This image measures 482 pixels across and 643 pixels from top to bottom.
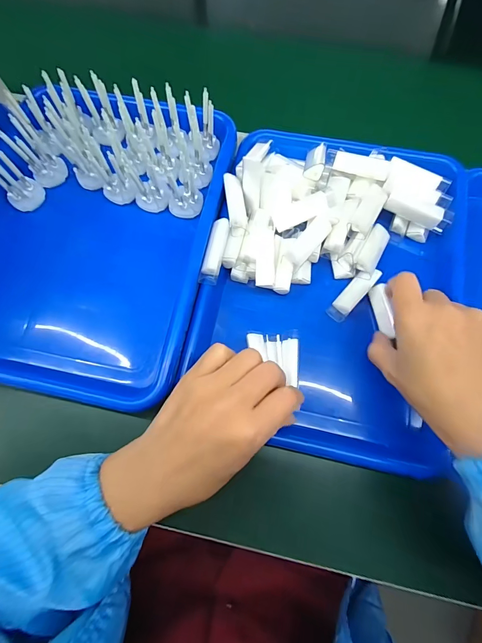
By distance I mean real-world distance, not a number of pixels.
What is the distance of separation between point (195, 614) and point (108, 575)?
10.0cm

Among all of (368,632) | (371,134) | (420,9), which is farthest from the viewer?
(371,134)

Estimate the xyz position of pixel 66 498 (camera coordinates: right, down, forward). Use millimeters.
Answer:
(-115, 117, 218)

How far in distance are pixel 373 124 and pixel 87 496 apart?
1.22m

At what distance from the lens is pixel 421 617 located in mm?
845

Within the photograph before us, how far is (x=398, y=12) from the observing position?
87.7cm

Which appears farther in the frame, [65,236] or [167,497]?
[65,236]

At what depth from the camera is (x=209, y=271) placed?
322 mm

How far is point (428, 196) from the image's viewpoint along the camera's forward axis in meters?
0.34

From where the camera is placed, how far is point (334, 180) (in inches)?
13.81

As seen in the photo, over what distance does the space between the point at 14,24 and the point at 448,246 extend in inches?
34.27

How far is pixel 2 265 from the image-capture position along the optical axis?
353mm

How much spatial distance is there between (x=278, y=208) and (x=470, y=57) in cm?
89.1

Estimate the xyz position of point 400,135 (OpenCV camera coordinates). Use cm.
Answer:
(49.1, -57.0, 101.8)

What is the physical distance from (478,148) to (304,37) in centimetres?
59.7

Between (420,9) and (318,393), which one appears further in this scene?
(420,9)

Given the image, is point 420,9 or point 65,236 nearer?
point 65,236

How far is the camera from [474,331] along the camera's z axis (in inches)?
9.22

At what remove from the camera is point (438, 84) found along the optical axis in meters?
0.90

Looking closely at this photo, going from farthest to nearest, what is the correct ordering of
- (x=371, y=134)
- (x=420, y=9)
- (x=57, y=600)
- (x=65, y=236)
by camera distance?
(x=371, y=134)
(x=420, y=9)
(x=65, y=236)
(x=57, y=600)

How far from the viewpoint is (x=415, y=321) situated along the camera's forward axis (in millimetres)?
246

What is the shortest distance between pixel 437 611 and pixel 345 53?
1540 mm

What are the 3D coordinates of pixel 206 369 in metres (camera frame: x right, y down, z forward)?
(-0.025, 0.036, 0.245)
